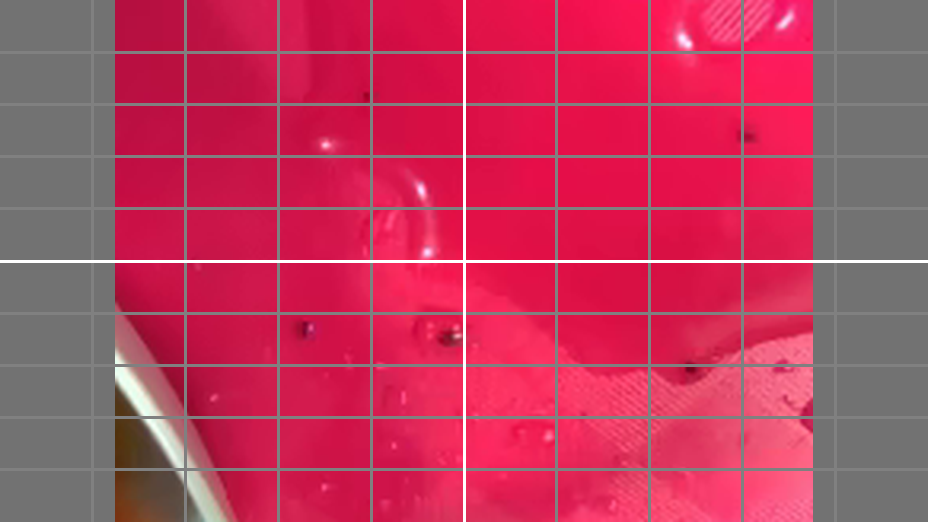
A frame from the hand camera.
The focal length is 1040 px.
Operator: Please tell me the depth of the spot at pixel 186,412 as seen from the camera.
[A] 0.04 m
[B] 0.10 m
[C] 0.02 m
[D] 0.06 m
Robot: B
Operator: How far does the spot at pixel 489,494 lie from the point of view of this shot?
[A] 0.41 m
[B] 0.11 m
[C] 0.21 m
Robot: B
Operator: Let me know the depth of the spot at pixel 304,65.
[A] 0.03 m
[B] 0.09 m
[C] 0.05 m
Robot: B
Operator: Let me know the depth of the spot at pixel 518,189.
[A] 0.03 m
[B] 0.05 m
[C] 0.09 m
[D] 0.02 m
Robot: C
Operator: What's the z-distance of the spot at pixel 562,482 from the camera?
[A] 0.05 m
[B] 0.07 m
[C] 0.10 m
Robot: C
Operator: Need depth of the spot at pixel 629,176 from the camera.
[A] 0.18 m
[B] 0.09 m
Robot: B
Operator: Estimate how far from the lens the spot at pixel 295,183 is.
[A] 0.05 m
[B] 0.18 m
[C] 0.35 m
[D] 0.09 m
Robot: D
